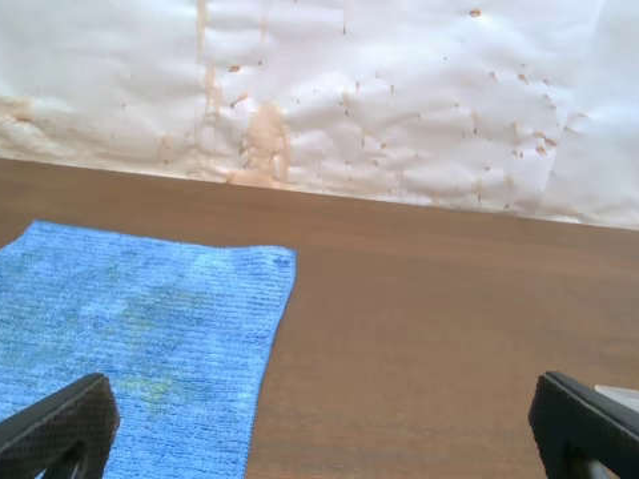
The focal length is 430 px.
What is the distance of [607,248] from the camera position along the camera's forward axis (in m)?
0.557

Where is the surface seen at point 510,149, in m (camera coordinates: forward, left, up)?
(0.584, -0.257, 0.121)

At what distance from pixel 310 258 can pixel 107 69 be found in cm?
38.5

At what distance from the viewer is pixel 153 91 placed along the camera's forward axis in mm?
581

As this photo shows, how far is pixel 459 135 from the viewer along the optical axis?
581mm

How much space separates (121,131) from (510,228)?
55.7cm

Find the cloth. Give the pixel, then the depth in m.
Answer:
(96, 319), 0.352 m

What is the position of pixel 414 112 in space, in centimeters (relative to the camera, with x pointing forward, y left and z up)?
(57.3, -12.6, 16.8)

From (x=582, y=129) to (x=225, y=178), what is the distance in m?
0.490

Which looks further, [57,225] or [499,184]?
[499,184]

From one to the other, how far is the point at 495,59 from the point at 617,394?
400mm

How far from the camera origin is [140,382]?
30.2 cm

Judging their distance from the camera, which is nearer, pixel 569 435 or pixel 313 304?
pixel 569 435

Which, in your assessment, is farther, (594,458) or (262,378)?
(262,378)

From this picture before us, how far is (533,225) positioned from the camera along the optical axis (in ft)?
1.963

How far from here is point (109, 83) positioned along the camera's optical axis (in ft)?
1.905

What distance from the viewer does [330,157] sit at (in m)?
0.608

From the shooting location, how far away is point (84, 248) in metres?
0.441
